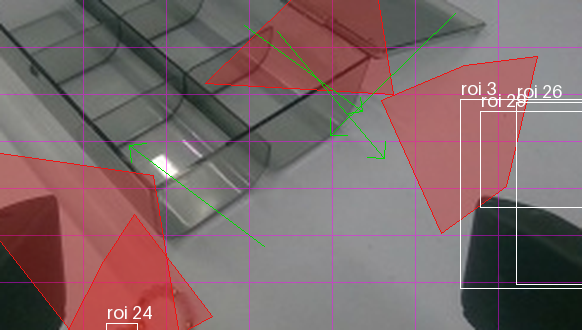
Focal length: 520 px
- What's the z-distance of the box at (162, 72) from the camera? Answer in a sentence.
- The image puts the box at (162, 72) at a depth of 26.9 cm.
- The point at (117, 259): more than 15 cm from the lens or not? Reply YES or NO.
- YES
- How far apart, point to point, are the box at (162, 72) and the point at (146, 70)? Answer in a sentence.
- From the box at (162, 72) to the point at (146, 70) it is 1.6 cm.
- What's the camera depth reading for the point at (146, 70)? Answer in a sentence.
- The camera is separated from the point at (146, 70) by 27.9 cm.
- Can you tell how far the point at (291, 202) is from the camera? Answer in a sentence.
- The image puts the point at (291, 202) at a depth of 24.3 cm.
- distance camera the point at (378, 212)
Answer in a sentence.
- The depth of the point at (378, 212) is 24.7 cm.
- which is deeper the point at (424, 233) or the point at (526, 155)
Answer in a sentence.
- In terms of distance to the camera, between the point at (424, 233) and the point at (526, 155) the larger belongs to the point at (526, 155).
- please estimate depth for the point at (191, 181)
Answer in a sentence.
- From the lens, the point at (191, 181) is about 19.4 cm away.
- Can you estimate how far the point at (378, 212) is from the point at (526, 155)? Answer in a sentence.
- The point at (526, 155) and the point at (378, 212) are 9.0 cm apart.
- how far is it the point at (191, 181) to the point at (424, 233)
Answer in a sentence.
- Measured in 3D, the distance from the point at (191, 181) to the point at (424, 233) is 11.1 cm.
